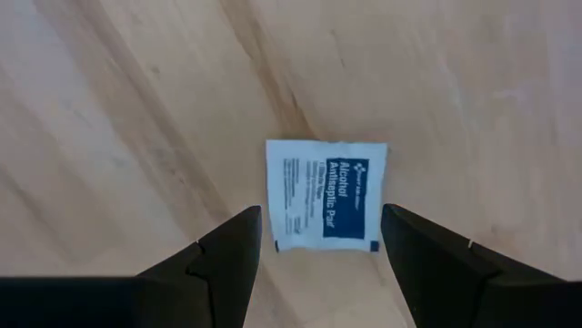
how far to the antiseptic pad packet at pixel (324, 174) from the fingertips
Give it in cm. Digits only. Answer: 2
